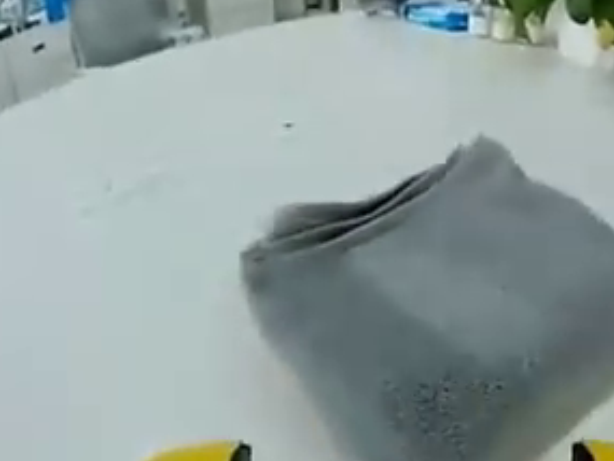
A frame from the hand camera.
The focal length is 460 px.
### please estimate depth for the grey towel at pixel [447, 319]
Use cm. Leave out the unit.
18.9

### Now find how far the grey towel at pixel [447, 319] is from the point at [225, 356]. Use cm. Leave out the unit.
12.5

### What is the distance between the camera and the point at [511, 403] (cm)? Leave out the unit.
15.9

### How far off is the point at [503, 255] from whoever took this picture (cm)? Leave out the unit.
21.4

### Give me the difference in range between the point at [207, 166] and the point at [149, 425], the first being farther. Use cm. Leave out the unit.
21.7

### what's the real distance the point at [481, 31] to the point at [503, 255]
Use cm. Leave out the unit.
70.9

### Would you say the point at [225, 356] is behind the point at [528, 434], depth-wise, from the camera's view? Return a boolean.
True

